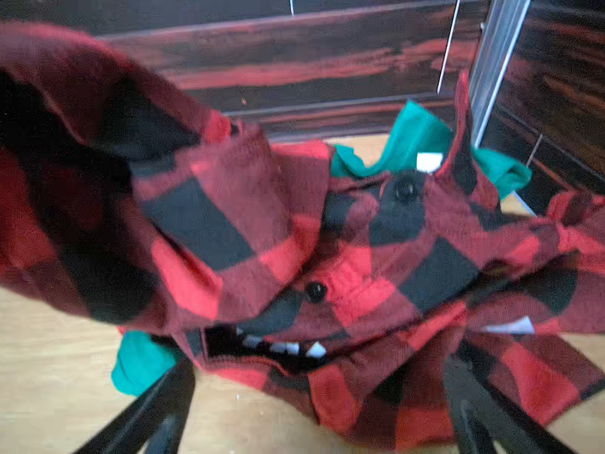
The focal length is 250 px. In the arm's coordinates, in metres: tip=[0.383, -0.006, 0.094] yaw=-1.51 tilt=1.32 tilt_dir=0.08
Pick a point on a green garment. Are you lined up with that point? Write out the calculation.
Green garment: pixel (145, 358)
Where the gripper would land if it went straight down: (319, 429)
Gap right in the picture ≈ -0.108 m
Gap up in the picture ≈ 0.032 m
Picture right, in the arm's axes = (cos(yaw), sin(yaw)) = (cos(-1.51), sin(-1.51)) = (0.061, -0.998)
Picture up, in the arm's axes = (-sin(yaw), cos(yaw)) = (0.998, 0.061)
Move = gap right × picture right + gap up × picture up = -0.108 × (0.061, -0.998) + 0.032 × (0.998, 0.061) = (0.025, 0.110) m
Target = tip + move = (0.383, -0.006) + (0.025, 0.110) = (0.408, 0.104) m
Length of the move = √(0.025² + 0.110²) = 0.113 m
Lined up (within 0.02 m)? 0.113 ≥ 0.02, so no
